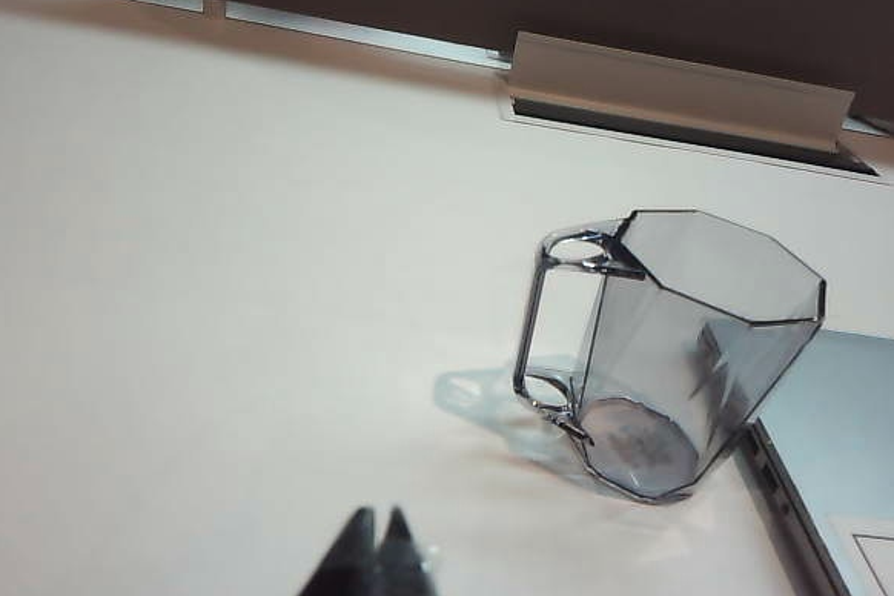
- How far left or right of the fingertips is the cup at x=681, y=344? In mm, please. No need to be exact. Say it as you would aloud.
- right: ninety-five millimetres
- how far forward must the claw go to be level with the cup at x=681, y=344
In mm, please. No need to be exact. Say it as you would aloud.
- one hundred forty-seven millimetres
